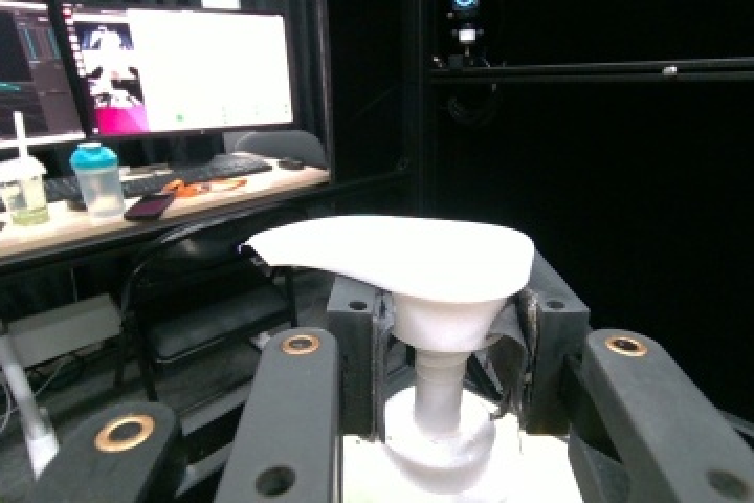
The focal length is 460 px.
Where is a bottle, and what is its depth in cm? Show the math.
Position in the image: (93, 158)
Endpoints: (87, 143), (113, 214)
Apparent size = √((113 − 87)² + (214 − 143)²) = 76 px
Physical size ≈ 16.1 cm
Depth = focal length × physical size ÷ apparent size = 460 × 16.1 ÷ 76 = 97.4 cm
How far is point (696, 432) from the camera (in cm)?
5.4
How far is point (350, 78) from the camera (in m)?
1.224
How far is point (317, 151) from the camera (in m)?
2.108
